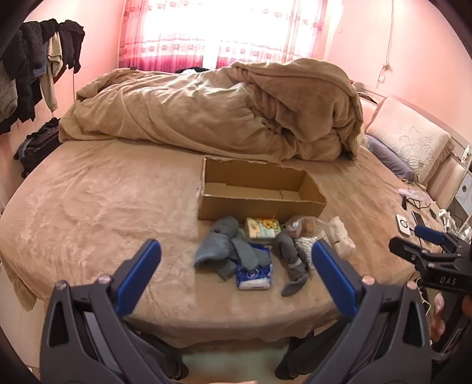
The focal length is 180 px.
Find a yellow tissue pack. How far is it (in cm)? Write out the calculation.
Position in the image: (262, 227)
Edge pixels: (245, 227), (281, 230)
Size in pixels = √((281 − 245)² + (230 − 227)²) = 36 px
Real size ≈ 6.8 cm
Depth = focal length × real size ÷ size in pixels = 180 × 6.8 ÷ 36 = 34.0 cm
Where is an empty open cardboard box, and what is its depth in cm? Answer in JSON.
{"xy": [260, 204], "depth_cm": 31.6}
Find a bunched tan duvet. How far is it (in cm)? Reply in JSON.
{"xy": [224, 115], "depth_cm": 49.0}
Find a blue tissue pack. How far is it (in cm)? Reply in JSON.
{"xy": [255, 273], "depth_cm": 26.2}
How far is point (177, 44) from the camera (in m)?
1.90
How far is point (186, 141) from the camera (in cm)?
52.5
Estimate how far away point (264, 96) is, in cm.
53.5
